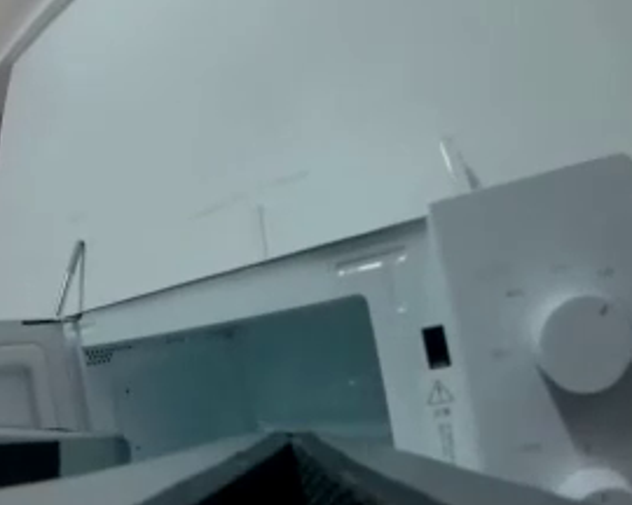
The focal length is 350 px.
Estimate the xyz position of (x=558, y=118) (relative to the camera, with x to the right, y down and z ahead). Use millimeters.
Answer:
(354, -195, 445)

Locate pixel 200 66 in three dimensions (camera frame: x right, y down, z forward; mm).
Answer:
(-259, -425, 724)

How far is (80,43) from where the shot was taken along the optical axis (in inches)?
38.60

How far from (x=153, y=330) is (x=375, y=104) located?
0.487 m

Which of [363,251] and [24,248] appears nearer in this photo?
[363,251]

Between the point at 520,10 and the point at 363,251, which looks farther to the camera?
the point at 520,10

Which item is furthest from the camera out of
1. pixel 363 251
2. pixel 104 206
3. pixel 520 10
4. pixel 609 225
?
pixel 104 206

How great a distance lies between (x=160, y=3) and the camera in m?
0.823

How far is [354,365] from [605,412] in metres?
0.350

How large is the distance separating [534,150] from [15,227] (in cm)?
148.6

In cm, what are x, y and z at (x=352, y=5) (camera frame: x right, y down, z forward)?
(7.4, -47.0, 59.4)

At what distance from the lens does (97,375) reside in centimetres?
29.5

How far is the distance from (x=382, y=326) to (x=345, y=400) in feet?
0.986

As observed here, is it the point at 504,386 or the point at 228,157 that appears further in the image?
the point at 228,157

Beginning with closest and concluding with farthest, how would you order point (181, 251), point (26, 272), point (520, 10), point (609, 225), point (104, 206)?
point (609, 225), point (520, 10), point (181, 251), point (104, 206), point (26, 272)

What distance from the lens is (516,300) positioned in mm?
131

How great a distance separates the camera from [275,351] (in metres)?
0.487

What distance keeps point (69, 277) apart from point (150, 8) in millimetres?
794

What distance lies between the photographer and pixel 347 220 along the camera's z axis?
539mm

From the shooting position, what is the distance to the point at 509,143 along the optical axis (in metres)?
0.470

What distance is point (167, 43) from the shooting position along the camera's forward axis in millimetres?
781

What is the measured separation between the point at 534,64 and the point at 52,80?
145.9 cm

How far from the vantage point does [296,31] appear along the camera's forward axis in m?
0.635
